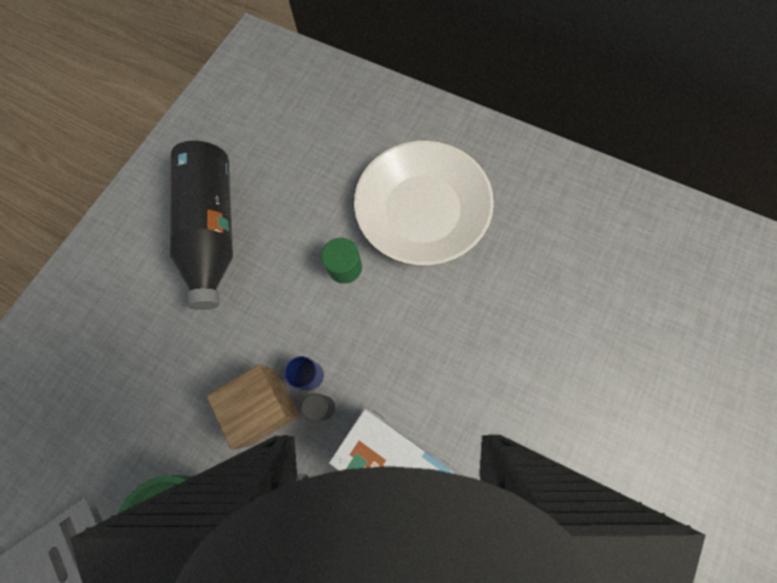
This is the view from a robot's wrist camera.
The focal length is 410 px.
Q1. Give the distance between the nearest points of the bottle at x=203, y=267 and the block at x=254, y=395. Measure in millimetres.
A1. 83

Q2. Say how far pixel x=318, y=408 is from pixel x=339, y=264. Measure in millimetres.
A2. 140

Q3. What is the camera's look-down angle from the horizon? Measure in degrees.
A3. 73

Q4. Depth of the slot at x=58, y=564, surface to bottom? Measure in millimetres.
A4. 7

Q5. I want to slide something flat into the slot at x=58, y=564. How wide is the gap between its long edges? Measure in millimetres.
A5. 9

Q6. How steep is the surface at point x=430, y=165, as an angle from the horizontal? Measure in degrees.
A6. 31

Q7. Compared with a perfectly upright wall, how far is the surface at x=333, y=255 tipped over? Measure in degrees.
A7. 90

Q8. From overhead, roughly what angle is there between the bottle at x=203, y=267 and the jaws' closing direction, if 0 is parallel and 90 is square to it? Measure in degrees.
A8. 82

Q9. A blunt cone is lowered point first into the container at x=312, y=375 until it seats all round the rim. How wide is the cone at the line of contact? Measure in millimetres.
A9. 28

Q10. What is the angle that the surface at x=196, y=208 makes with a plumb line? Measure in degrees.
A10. 74

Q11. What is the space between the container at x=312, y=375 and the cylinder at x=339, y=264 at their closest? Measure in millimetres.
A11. 87

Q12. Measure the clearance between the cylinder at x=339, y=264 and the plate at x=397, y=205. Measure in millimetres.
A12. 16

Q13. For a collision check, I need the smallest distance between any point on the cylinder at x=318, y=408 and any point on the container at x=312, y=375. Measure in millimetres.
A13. 8

